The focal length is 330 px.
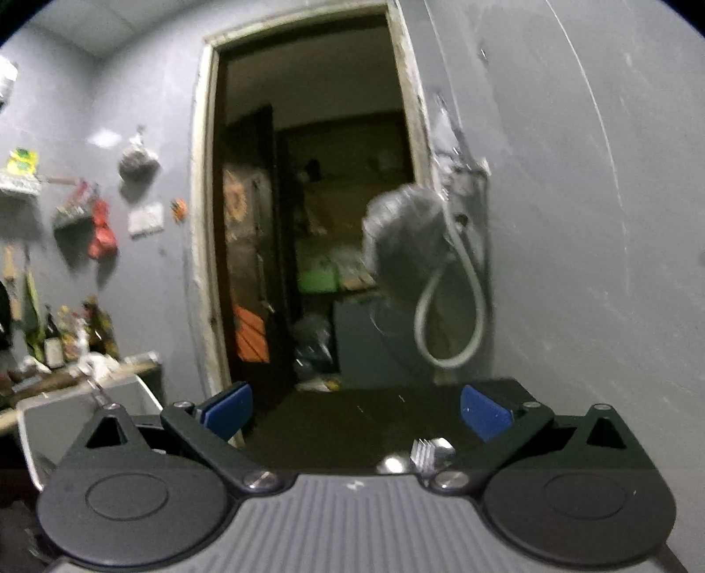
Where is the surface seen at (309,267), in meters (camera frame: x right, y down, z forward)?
(-0.332, -0.277, 2.253)

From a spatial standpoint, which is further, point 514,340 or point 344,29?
point 344,29

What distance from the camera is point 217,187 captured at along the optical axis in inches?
41.40

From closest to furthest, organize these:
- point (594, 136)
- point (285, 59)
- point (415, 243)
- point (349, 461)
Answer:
1. point (594, 136)
2. point (349, 461)
3. point (415, 243)
4. point (285, 59)

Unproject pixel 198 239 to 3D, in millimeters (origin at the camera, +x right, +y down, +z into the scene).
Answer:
(-526, -225, 982)

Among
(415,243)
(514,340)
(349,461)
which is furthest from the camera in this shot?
(415,243)

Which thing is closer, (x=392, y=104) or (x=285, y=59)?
(x=285, y=59)

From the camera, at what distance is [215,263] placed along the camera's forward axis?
3.417 feet

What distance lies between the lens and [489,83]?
52.2 cm

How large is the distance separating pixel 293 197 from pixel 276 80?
0.84 m

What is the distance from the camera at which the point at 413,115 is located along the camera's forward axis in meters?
0.88

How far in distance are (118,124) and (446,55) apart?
4.381 ft

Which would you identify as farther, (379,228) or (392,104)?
(392,104)

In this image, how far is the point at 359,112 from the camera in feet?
6.67

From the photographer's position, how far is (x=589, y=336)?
0.33 m

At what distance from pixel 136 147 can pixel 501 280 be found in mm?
1263

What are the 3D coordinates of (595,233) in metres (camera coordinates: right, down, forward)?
(0.278, -0.086, 0.299)

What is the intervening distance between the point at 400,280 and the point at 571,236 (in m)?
0.46

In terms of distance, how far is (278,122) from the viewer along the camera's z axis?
2069 millimetres

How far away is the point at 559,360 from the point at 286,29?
4.595 ft

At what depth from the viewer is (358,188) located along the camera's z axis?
7.142ft

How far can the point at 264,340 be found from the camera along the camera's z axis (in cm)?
181.0

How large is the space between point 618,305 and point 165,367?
4.110 feet
